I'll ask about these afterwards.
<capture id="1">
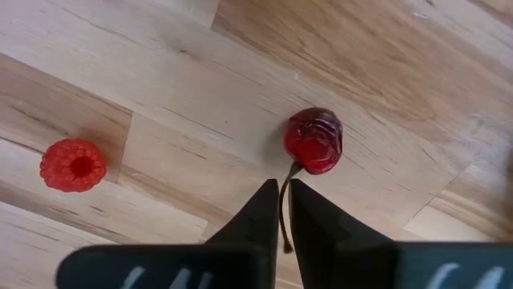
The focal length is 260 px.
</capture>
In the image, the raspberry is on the left.
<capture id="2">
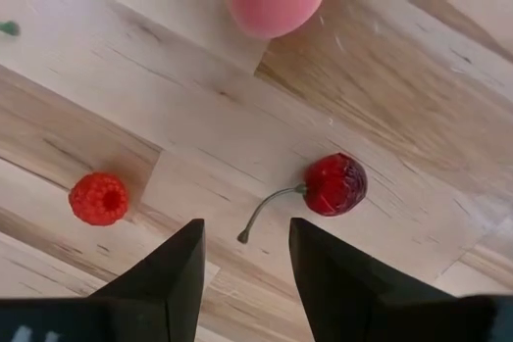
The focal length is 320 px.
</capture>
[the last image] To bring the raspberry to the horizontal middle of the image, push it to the right.
